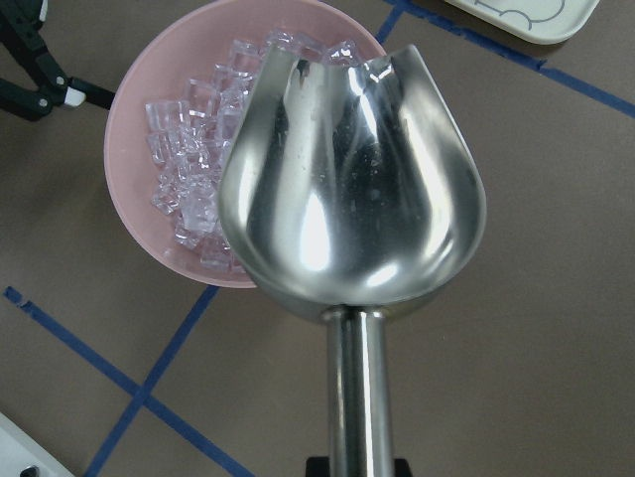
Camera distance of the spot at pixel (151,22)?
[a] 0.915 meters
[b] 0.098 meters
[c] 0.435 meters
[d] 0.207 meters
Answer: c
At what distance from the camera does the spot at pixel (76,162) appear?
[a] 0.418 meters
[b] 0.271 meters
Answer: a
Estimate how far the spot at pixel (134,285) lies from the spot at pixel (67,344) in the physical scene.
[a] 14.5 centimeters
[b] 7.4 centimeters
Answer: b
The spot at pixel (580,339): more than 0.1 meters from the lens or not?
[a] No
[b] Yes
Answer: b
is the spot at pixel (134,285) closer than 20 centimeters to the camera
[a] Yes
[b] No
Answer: b
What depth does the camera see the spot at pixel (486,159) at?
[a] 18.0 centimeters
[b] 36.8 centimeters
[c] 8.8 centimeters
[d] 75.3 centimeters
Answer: b
